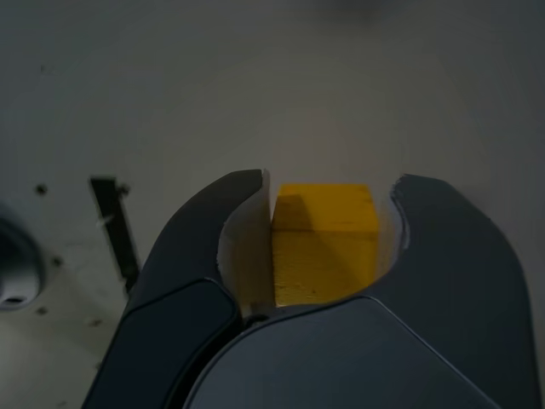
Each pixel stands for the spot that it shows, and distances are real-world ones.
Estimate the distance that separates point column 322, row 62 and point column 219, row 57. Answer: 2.3 in
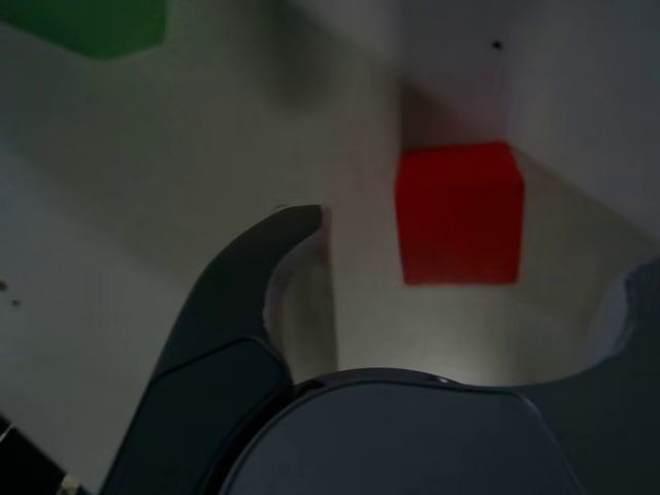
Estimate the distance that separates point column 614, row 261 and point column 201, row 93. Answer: 7.3 in
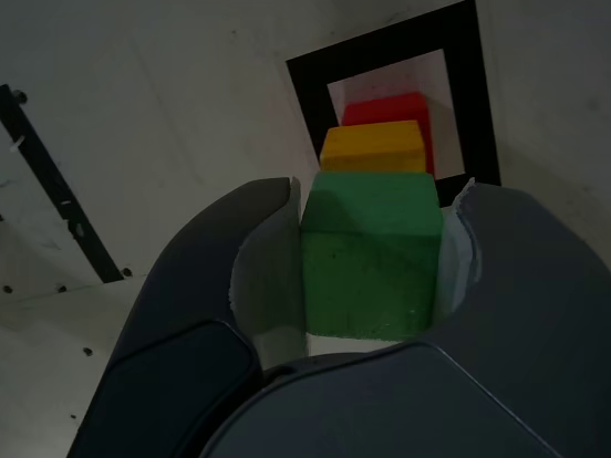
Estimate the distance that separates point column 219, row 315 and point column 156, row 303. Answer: 0.5 in
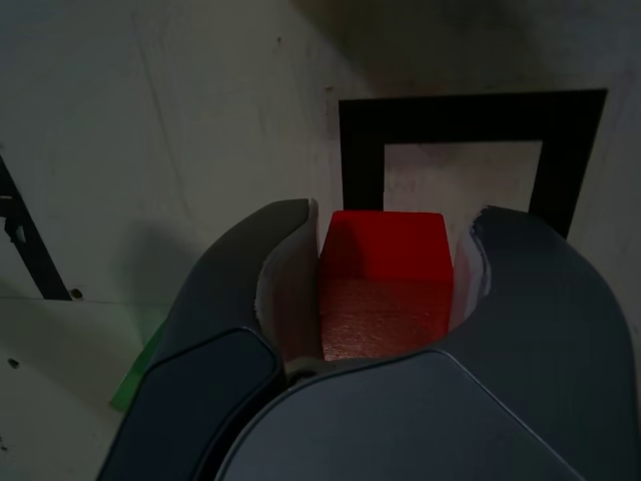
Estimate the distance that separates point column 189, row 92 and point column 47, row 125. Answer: 3.0 in
